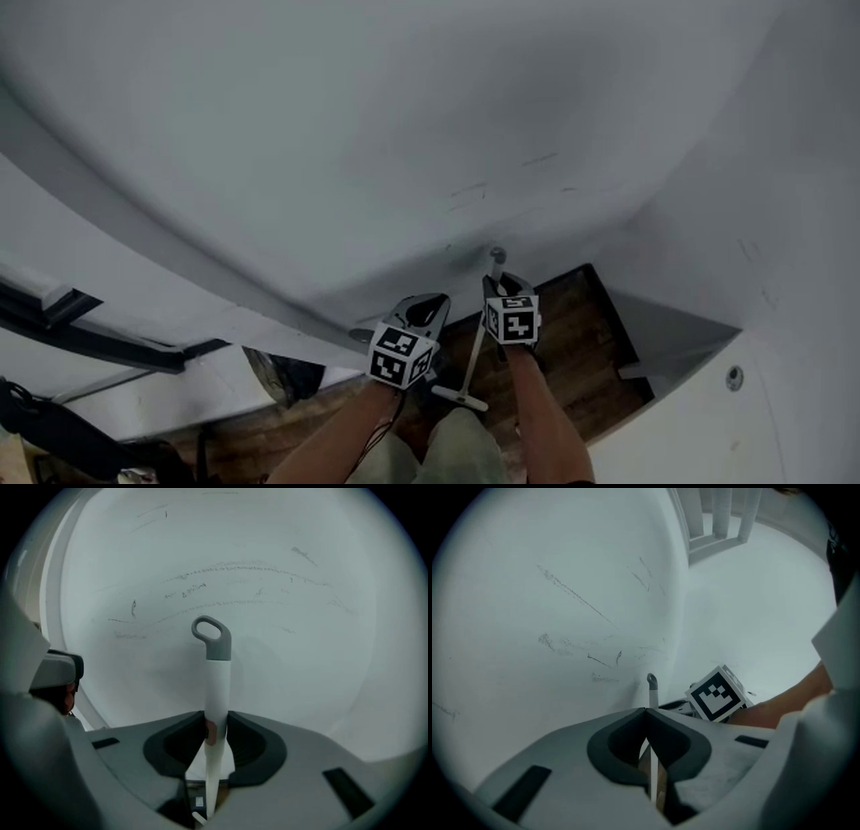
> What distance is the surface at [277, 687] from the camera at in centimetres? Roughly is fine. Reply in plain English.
I'd say 14 cm.
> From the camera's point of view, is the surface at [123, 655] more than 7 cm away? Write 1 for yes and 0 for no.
1
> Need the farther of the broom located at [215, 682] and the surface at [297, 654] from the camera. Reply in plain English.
My answer is the surface at [297, 654].
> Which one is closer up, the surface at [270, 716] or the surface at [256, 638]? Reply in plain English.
Closer: the surface at [256, 638]
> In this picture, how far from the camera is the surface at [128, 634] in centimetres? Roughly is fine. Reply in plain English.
11 cm or so.
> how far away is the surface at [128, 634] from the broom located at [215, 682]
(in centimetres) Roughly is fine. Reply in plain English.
Straight line: 13 cm.
